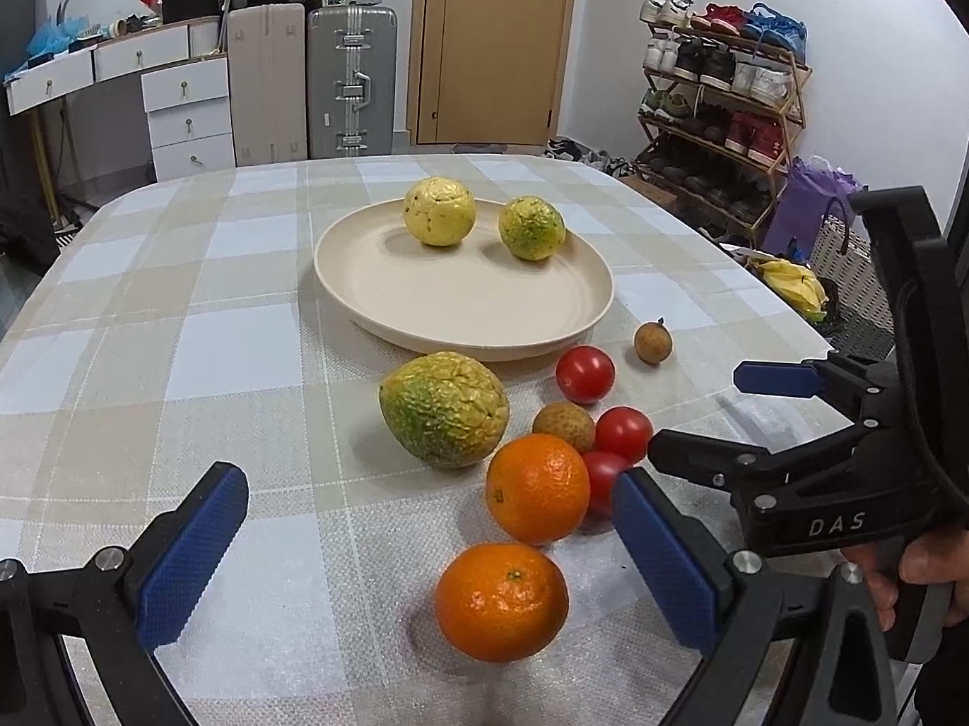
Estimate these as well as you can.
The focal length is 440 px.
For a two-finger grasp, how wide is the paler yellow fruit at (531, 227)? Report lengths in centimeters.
approximately 5 centimeters
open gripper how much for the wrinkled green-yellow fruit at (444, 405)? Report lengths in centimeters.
approximately 5 centimeters
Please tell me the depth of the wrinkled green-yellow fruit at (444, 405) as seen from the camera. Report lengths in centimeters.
approximately 16 centimeters
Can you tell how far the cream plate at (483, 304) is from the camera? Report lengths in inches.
approximately 11 inches
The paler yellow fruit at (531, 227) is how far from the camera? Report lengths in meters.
approximately 0.29 meters
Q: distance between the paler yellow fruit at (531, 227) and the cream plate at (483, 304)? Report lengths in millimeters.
approximately 70 millimeters
